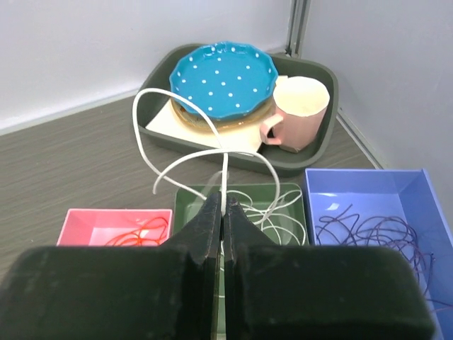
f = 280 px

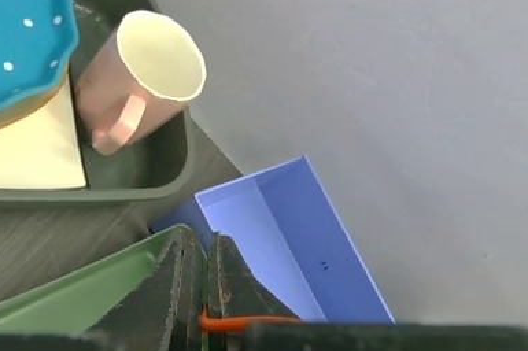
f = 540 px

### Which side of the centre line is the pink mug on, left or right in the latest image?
Left

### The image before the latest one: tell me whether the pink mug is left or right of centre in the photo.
Right

